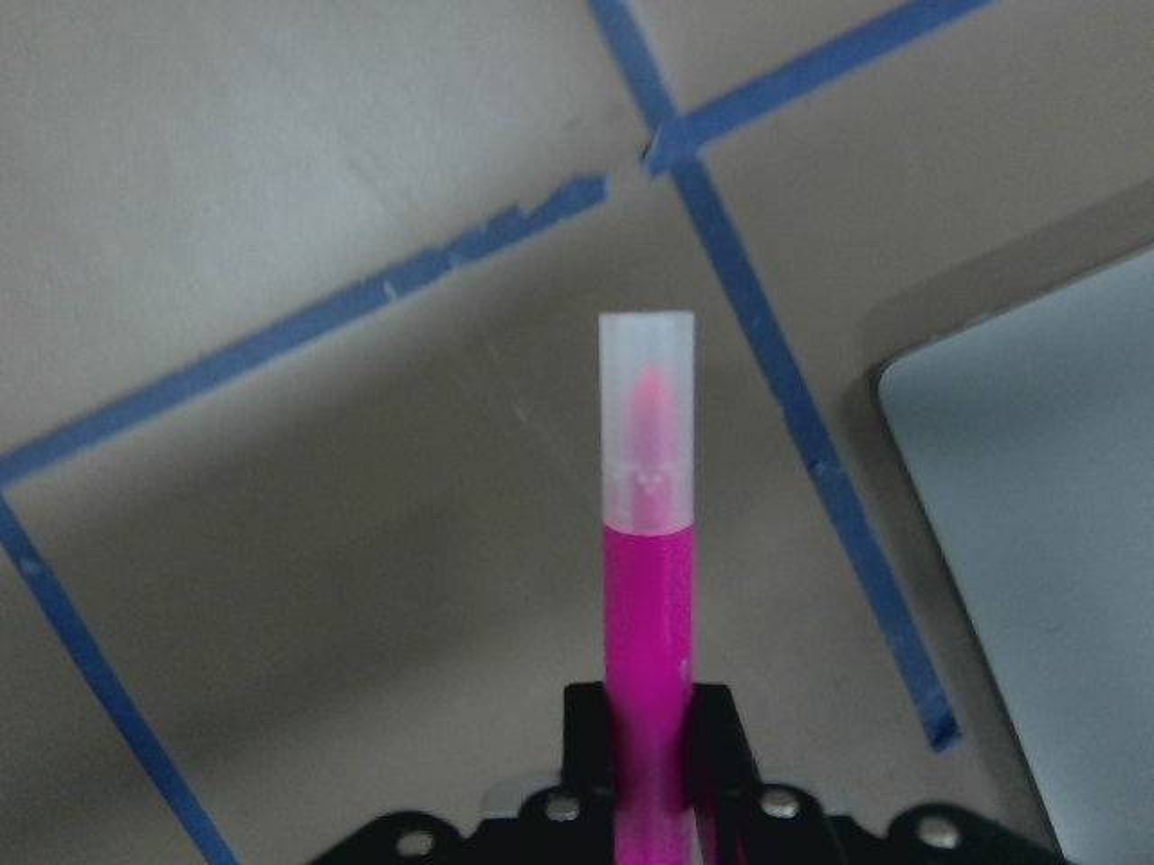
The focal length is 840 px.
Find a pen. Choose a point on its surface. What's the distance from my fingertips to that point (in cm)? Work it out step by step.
Where the fingertips would meet: at (646, 735), depth ≈ 16.0 cm
Pen: at (646, 346), depth ≈ 13.6 cm
Forward = object depth - fingertip depth = 13.6 - 16.0 = -2.4 cm
Right of the fingertips ≈ -0.2 cm
Down from the fingertips ≈ -7.2 cm
Distance = √(forward² + right² + down²) = √((-2.4)² + (-0.2)² + (-7.2)²) = 7.6 cm
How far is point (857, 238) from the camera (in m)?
0.233
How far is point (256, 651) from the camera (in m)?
0.271
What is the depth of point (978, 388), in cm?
23.3
